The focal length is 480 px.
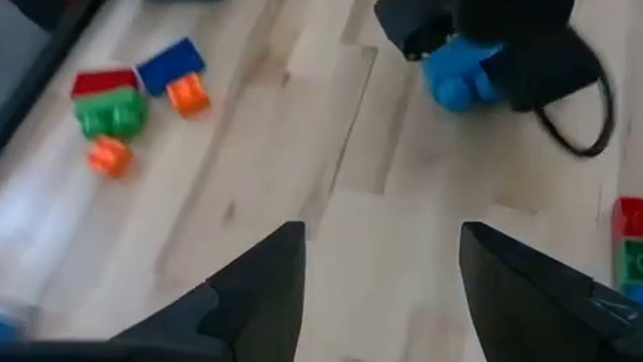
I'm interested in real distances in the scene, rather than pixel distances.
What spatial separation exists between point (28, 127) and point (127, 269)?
224mm

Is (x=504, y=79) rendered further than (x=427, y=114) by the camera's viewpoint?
No

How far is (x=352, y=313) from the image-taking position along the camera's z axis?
366mm

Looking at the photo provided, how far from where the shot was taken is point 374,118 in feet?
1.429

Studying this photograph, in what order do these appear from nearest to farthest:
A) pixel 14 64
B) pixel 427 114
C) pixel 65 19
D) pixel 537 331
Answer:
pixel 537 331
pixel 427 114
pixel 65 19
pixel 14 64

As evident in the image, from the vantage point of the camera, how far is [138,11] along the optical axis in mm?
572

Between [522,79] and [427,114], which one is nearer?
[522,79]

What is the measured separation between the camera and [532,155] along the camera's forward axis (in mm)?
388

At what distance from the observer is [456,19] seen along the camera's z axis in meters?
0.256

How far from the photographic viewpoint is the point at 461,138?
1.340ft

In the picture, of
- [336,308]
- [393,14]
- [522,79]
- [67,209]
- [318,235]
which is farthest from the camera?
[67,209]

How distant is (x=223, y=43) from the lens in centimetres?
51.8

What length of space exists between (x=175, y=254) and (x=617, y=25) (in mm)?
450

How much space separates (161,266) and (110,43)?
0.293 metres

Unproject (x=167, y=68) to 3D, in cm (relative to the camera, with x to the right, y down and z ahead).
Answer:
(-15.7, -11.5, 49.0)

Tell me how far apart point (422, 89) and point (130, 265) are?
0.304m

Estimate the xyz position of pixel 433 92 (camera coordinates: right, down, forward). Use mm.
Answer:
(100, -78, 416)

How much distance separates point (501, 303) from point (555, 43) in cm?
25.5

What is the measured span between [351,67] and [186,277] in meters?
0.246

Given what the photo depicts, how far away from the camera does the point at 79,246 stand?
1.459ft

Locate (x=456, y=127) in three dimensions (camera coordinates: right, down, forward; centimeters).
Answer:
(11.8, -4.7, 41.4)

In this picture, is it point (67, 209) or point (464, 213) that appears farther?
point (67, 209)

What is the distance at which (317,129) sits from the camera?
44.4cm
